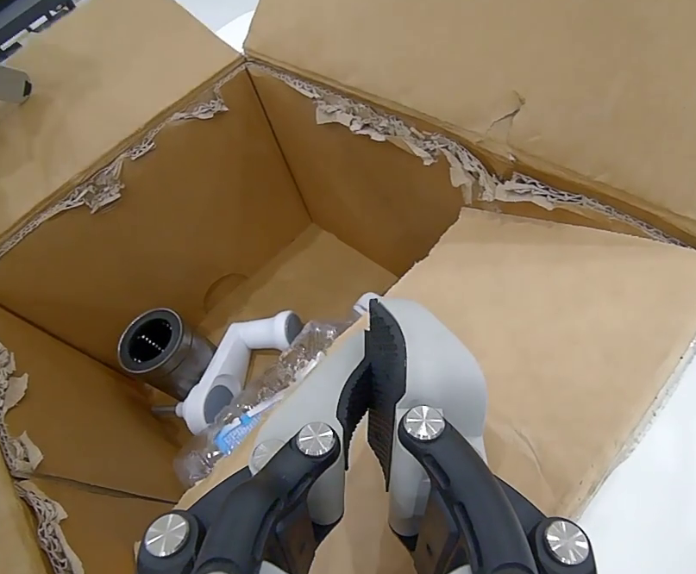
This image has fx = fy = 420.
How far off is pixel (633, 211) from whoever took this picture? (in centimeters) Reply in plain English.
Looks like 14.7 centimeters.
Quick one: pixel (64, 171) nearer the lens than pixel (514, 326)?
no
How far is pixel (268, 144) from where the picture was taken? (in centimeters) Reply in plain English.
I'd say 33.5 centimeters.
